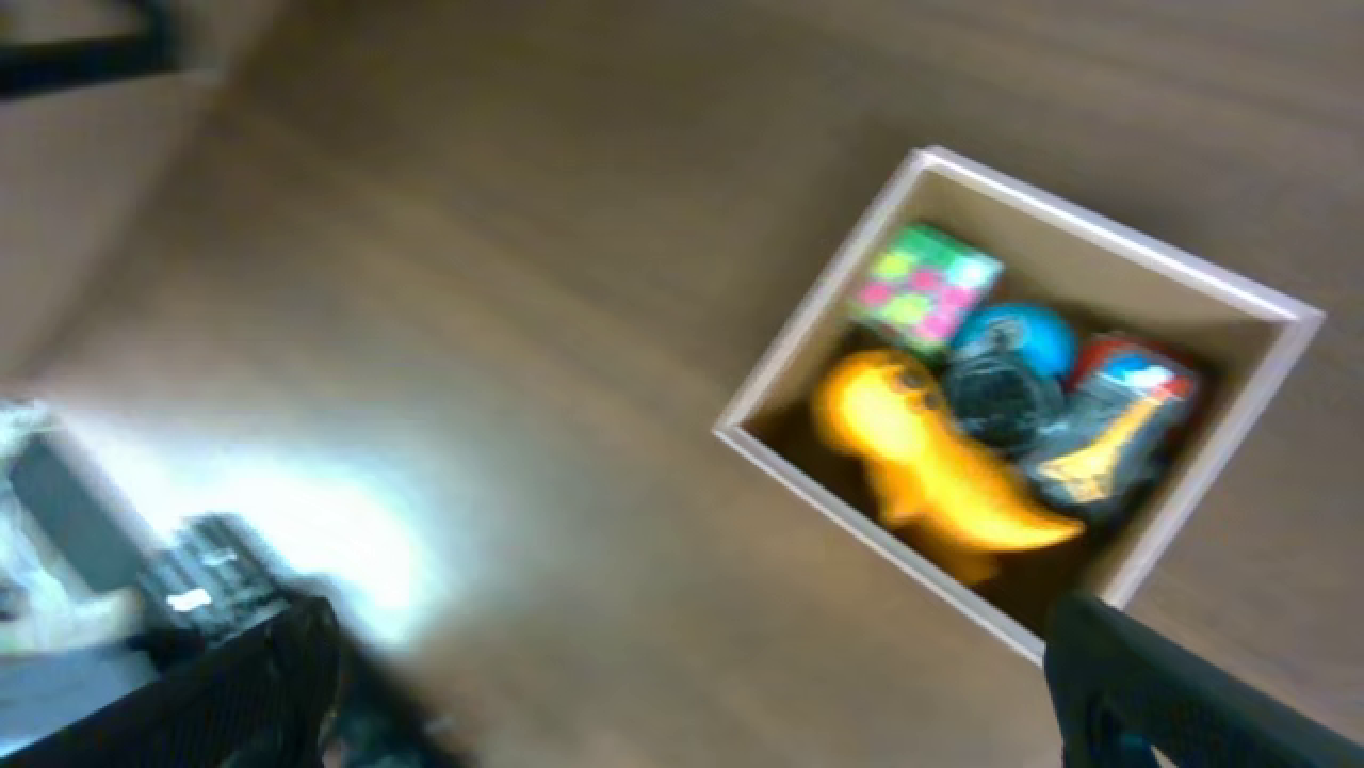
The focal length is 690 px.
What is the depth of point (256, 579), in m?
0.527
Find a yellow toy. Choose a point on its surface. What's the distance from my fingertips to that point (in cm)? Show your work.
Where the fingertips would meet: at (674, 636), depth ≈ 9.5 cm
Yellow toy: at (945, 487), depth ≈ 35.2 cm
Ahead = object depth − fingertip depth = 35.2 − 9.5 = 25.7 cm
Right of the fingertips ≈ 13.7 cm
Down from the fingertips ≈ 1.9 cm
Total distance = √(ahead² + right² + down²) = √(25.7² + 13.7² + 1.9²) = 29.2 cm
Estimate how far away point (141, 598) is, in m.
0.558
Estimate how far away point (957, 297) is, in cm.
38.6
